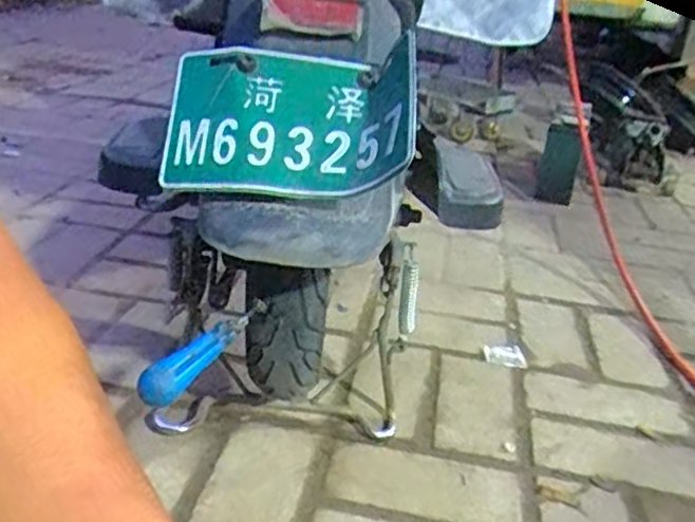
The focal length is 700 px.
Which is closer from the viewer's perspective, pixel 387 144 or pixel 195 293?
pixel 387 144

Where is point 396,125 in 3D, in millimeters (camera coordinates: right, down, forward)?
(30, -82, 426)

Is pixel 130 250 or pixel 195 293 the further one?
pixel 130 250

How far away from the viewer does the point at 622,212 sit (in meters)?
1.553

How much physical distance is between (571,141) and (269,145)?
109.6 cm

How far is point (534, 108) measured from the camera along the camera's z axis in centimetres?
227.8

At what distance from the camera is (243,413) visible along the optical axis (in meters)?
0.736

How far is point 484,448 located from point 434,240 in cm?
54.3

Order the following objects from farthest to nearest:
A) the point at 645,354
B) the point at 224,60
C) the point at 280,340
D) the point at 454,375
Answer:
the point at 645,354 → the point at 454,375 → the point at 280,340 → the point at 224,60

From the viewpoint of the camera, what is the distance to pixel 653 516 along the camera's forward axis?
0.667 m

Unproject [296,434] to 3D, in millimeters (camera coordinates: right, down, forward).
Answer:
(-52, 178, 718)

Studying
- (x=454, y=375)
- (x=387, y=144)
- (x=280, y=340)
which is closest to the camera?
(x=387, y=144)

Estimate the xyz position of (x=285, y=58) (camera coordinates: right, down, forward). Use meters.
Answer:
(-0.043, -0.140, 0.485)

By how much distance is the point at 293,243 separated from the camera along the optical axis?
1.425ft

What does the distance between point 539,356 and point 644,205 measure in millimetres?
795

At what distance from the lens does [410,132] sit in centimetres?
41.0

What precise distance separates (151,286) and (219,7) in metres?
0.554

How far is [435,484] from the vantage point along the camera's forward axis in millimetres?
672

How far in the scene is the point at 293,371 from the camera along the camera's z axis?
0.580m

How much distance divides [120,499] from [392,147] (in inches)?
10.22

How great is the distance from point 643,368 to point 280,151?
69.1 cm

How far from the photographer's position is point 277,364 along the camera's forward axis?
56.8 cm

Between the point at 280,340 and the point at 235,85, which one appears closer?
the point at 235,85
